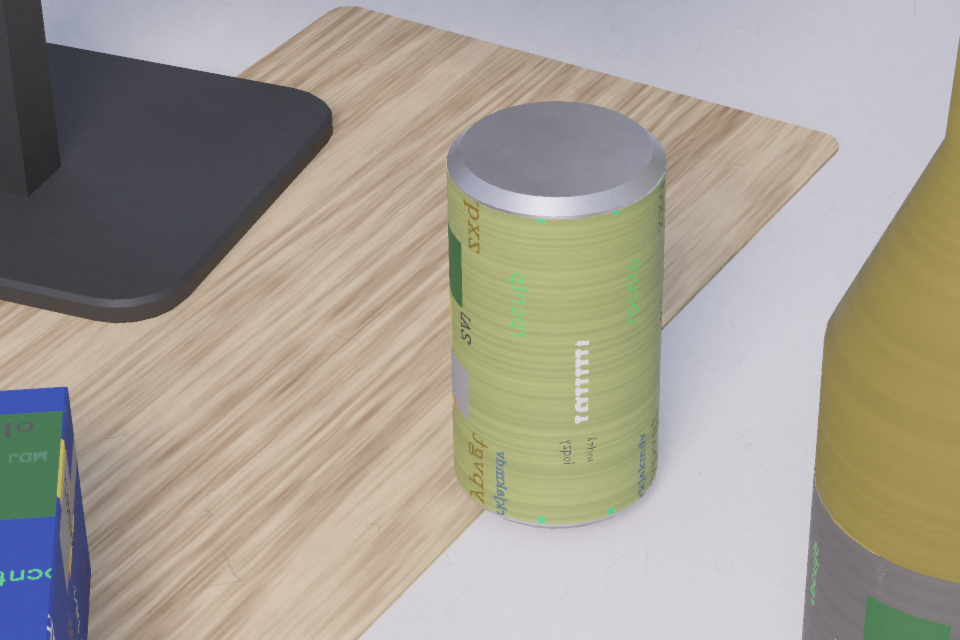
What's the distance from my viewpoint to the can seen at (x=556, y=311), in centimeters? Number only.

76.0

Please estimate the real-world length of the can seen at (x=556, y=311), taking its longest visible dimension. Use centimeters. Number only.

13.4

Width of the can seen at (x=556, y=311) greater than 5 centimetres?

yes

